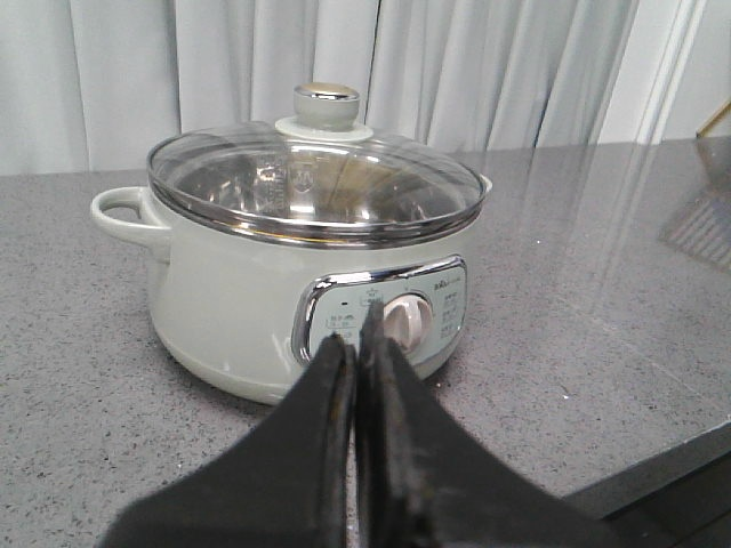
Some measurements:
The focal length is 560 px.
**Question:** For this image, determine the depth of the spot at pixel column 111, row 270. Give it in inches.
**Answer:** 20.8 inches

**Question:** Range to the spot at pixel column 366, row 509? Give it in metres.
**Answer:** 0.099 metres

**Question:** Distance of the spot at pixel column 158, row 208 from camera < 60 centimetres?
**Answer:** Yes

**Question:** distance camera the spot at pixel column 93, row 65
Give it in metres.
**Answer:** 0.684 metres

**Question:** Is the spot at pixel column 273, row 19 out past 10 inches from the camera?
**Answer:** Yes

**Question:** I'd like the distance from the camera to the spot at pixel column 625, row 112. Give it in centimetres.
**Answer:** 117.2 centimetres

